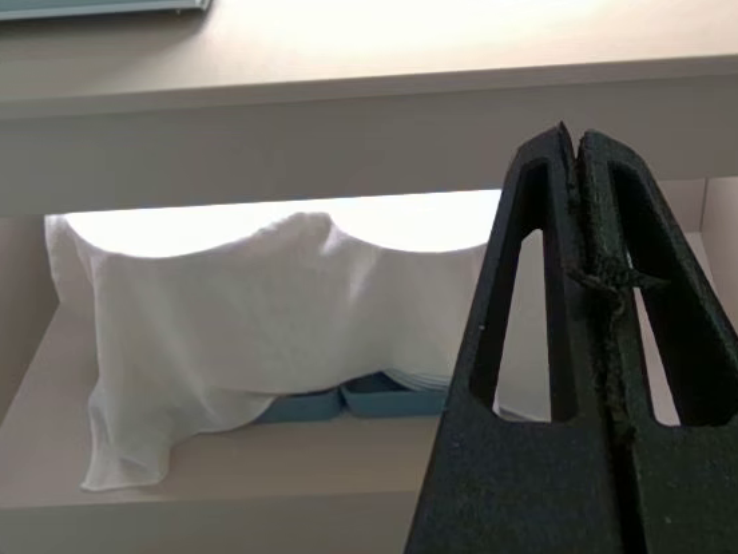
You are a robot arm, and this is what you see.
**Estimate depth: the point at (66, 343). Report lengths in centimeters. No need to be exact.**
About 109cm.

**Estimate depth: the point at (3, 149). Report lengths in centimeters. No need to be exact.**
Somewhere near 59cm.

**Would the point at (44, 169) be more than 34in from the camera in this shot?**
no

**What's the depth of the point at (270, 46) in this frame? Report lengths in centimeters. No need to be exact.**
Depth: 56cm.

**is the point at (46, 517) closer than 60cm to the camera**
no

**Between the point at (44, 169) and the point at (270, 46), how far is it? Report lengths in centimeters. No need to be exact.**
Somewhere around 17cm.

